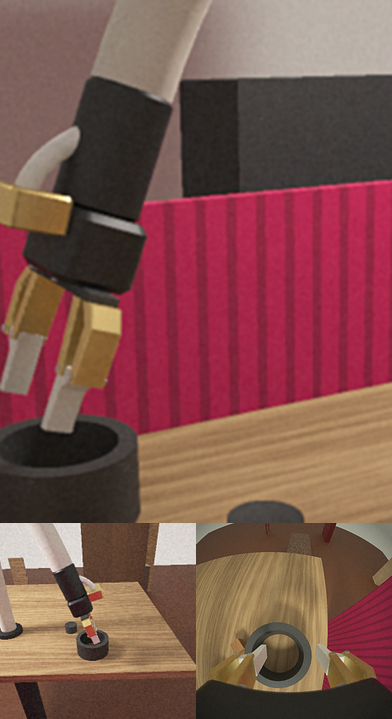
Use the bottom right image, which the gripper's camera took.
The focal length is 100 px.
Could you work out the distance between the block at pixel (238,646) and point (386,650)? About 512 mm, straight-line.
How far off is point (324,564) from point (319,639)? Just about 1527 mm.
depth from camera for point (208,575) 207 mm from the camera.
